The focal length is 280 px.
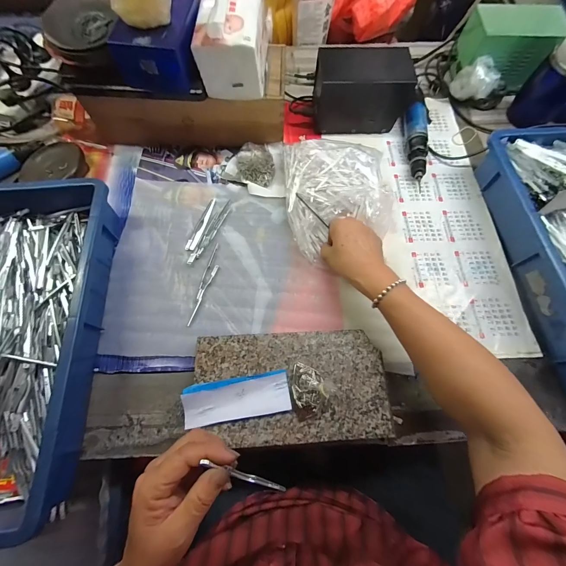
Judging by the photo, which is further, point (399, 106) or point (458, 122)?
point (458, 122)

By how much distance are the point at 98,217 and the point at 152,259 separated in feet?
0.306

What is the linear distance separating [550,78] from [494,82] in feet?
0.274

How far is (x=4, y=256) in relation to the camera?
41.9 centimetres

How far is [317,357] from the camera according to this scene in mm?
366

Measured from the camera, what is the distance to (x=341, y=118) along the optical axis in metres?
0.541

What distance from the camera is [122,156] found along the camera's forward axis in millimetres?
534

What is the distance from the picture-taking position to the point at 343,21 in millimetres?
664

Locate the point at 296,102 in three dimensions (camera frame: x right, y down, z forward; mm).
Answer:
(28, -373, 574)

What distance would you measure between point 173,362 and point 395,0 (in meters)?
0.841

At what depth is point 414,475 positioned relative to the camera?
43.7 centimetres

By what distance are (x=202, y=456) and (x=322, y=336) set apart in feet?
0.661

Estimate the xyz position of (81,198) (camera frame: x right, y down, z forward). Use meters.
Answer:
(-0.340, -0.142, 0.469)

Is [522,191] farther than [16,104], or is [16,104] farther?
[16,104]

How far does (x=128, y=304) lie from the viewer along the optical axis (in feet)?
1.341

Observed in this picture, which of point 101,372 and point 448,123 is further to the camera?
point 448,123

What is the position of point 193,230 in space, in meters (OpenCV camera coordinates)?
(-0.153, -0.090, 0.474)

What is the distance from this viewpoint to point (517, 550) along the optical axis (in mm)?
189

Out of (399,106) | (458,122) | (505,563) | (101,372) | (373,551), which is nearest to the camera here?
(505,563)

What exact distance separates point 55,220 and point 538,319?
0.759 meters

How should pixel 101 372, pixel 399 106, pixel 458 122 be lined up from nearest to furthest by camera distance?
pixel 101 372 → pixel 399 106 → pixel 458 122

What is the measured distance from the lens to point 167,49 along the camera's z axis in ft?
1.171

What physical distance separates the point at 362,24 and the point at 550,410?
80.3cm
